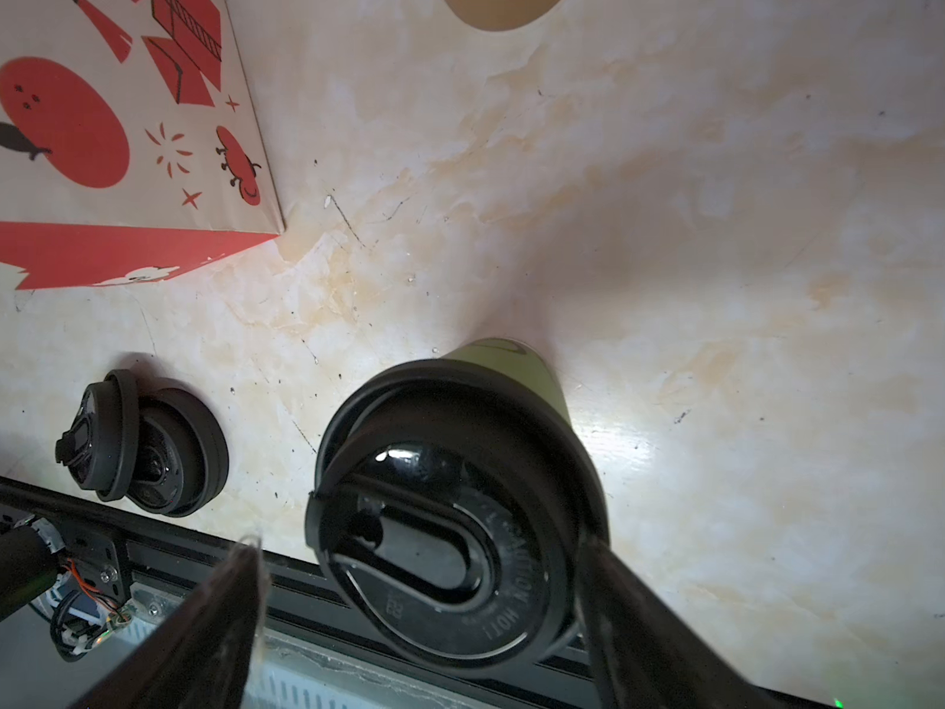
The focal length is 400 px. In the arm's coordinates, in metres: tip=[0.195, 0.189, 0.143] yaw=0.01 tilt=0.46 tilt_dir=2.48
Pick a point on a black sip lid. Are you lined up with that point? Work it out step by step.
Black sip lid: at (455, 522)
Where the gripper would land: (424, 540)
Offset right in the picture: about 0.008 m
Offset up in the picture: about 0.007 m
Picture right, in the arm's axes = (cos(yaw), sin(yaw)) = (cos(0.01), sin(0.01)) = (1.000, 0.010)
Picture up, in the arm's axes = (-sin(yaw), cos(yaw)) = (-0.010, 1.000)
Move = offset right * picture right + offset up * picture up = 0.008 * (1.000, 0.010) + 0.007 * (-0.010, 1.000) = (0.008, 0.007) m
Goal = tip + move = (0.195, 0.189) + (0.008, 0.007) = (0.203, 0.196) m
Length of the move = sqrt(0.008^2 + 0.007^2) = 0.011 m
Lined up (within 0.02 m)? 0.011 < 0.02, so yes
